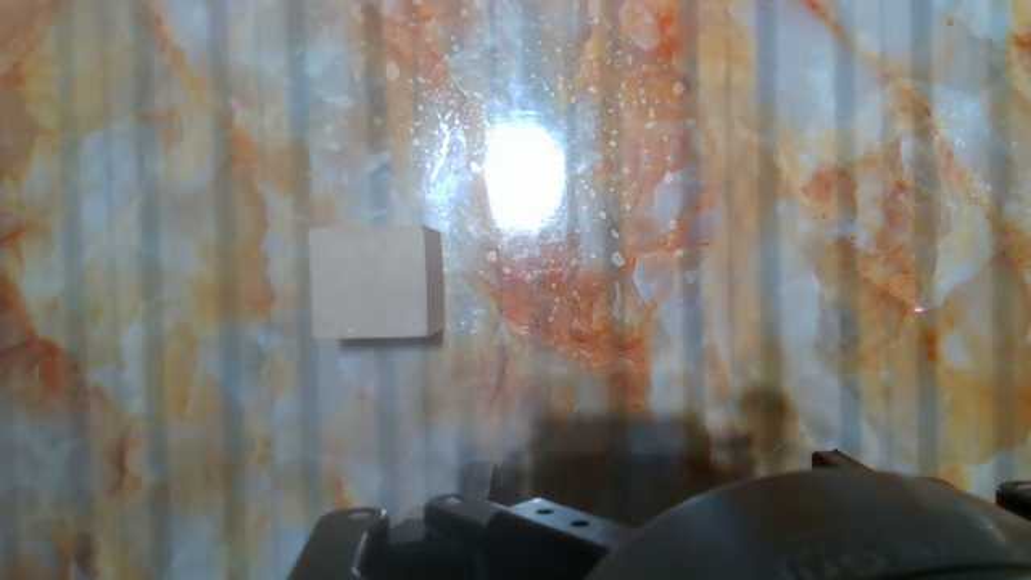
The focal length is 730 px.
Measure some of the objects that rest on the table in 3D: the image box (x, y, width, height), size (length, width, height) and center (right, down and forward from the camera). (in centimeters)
white square block: [309, 226, 136, 114], [6.2, 5.6, 6.2], [-7.1, -0.5, 39.9] cm

